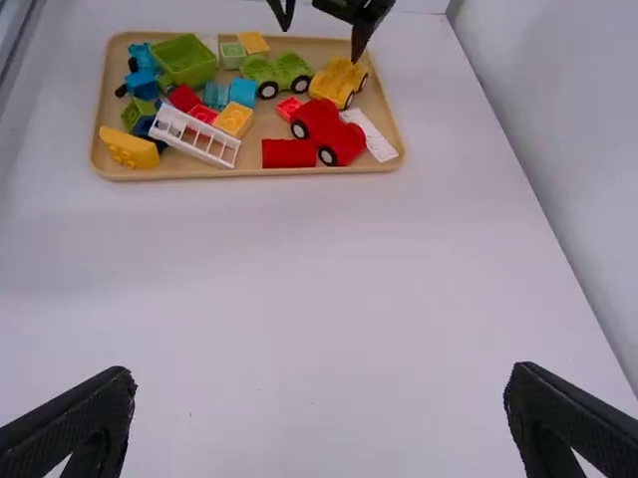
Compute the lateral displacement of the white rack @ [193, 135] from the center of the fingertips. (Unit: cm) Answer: 15.0cm to the left
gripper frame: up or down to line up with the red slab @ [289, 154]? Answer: down
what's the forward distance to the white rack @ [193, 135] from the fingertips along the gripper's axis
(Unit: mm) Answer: about 395mm
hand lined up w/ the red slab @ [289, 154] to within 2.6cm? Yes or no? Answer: no
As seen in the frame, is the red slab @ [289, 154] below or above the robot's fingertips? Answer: above
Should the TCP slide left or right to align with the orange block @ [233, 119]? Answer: left
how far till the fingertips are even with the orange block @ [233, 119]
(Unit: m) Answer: about 0.421m
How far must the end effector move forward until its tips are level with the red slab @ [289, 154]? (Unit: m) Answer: about 0.392m
